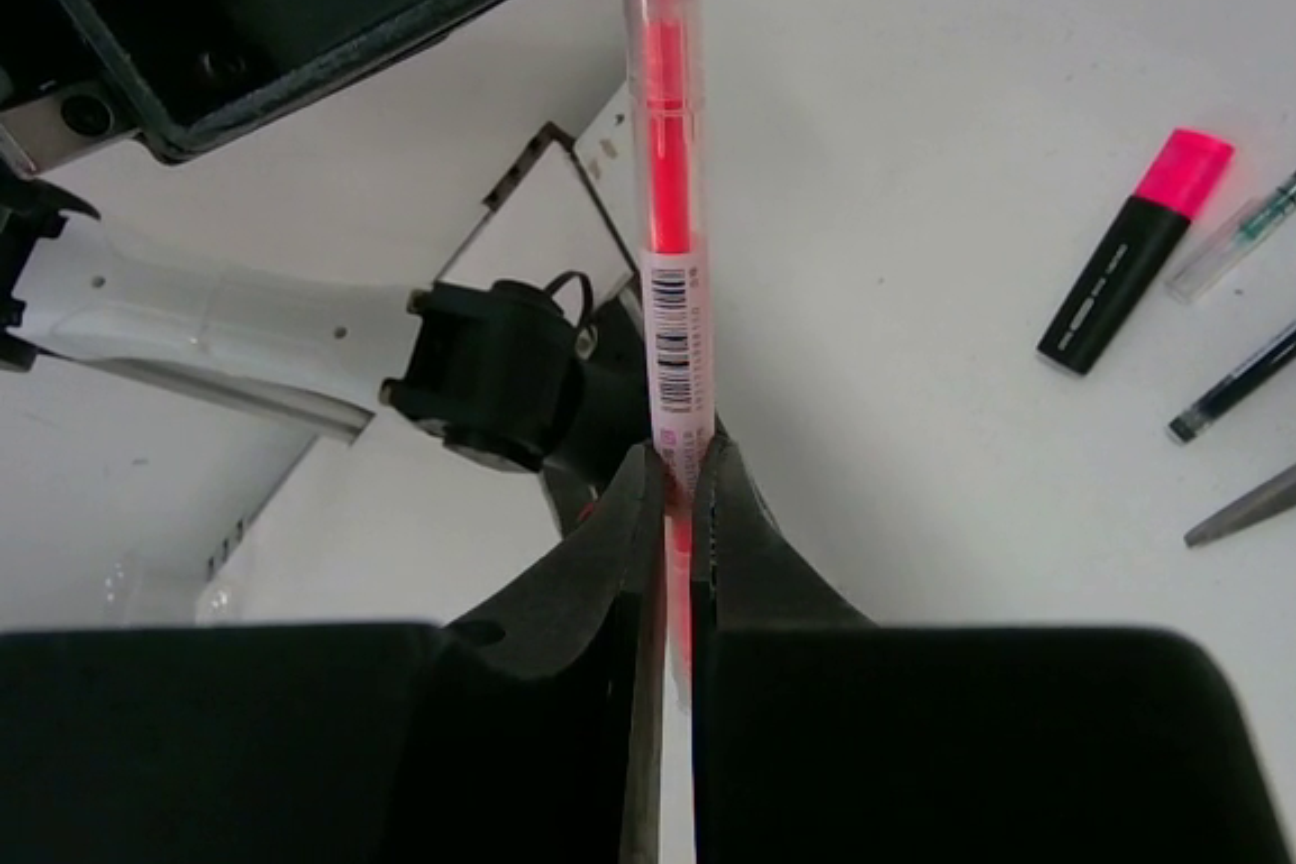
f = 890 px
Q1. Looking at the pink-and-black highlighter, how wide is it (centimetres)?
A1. 2.5 centimeters

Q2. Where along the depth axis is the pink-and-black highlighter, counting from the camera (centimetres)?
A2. 34.4 centimeters

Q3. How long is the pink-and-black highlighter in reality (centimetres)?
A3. 10.5 centimeters

